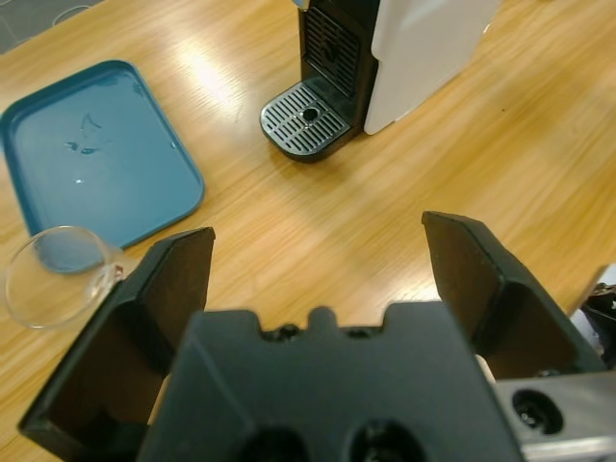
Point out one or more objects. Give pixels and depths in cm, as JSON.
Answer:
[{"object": "white machine", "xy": [404, 49], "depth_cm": 24.0}, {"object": "round slotted drip grate", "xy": [306, 119], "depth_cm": 30.8}]

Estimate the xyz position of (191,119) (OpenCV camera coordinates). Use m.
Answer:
(-0.143, -0.151, 0.333)

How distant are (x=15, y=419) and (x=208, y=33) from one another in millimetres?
470

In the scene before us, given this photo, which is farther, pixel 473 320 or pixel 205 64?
pixel 205 64

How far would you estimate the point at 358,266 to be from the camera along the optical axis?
28.5 cm

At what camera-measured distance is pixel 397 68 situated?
25.5 cm

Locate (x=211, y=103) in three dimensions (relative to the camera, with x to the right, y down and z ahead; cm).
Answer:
(-12.3, -17.4, 34.1)

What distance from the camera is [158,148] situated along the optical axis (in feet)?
1.035

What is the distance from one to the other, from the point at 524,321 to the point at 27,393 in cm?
35.8

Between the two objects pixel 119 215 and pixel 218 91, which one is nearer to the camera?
pixel 119 215

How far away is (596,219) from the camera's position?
0.311 m

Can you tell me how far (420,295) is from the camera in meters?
0.279

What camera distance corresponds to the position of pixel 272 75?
1.175 ft

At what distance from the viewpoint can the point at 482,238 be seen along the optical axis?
87 mm

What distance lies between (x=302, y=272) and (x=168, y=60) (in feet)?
1.064

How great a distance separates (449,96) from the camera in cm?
35.8

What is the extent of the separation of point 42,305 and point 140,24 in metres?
0.375

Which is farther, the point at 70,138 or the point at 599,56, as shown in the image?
the point at 599,56
